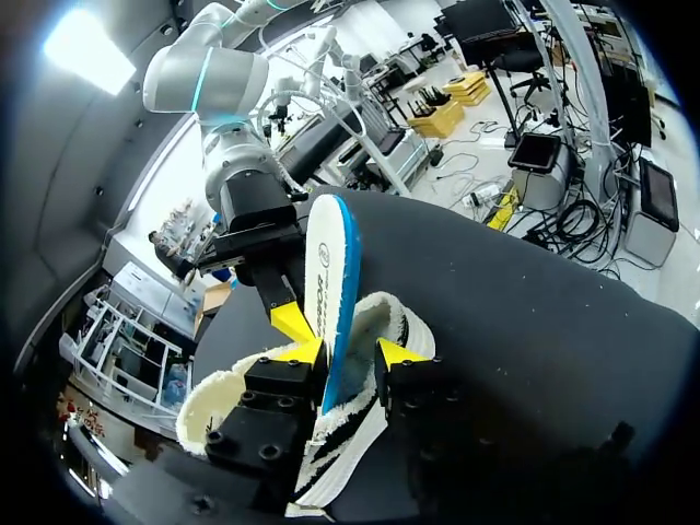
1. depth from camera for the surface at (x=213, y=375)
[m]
0.12 metres
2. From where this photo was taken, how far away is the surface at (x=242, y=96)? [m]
0.19 metres
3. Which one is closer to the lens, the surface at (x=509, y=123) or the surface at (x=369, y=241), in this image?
The surface at (x=369, y=241)
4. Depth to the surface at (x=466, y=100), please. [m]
1.81 metres
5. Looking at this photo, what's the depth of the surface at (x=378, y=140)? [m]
1.69 metres
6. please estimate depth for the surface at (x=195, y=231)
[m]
4.00 metres
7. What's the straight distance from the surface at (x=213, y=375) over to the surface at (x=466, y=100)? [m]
2.75 metres
